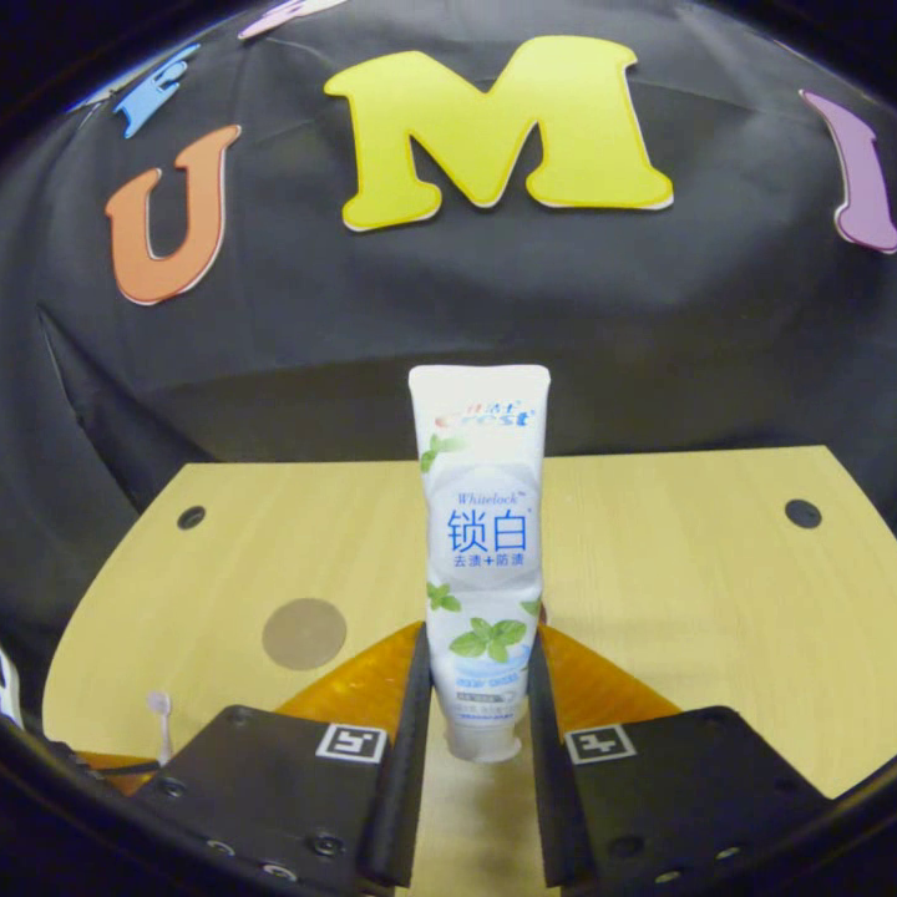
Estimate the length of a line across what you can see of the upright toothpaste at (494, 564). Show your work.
Real size: about 3.4 cm
Edges: (426, 564), (541, 564)
Size in the image = 541 - 426 = 115 px
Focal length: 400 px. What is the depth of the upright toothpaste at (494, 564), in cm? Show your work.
Depth = focal length * real size / size in the image = 400 * 3.4 / 115 = 11.8 cm
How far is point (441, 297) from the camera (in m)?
0.42
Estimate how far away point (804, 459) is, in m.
0.45
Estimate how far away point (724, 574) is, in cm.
33.5
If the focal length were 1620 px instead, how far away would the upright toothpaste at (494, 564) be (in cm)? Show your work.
Depth = focal length * real size / size in the image = 1620 * 3.4 / 115 = 47.9 cm
